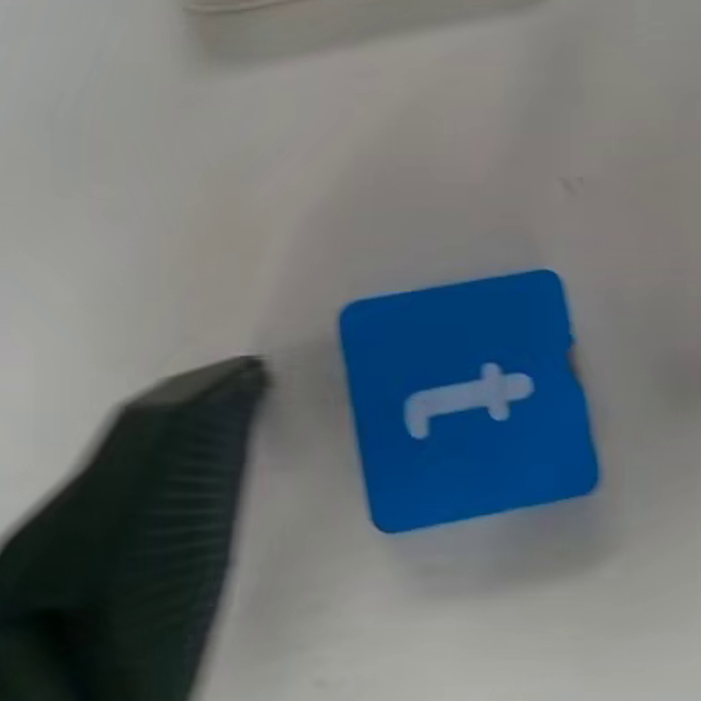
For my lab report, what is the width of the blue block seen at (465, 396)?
1.2in
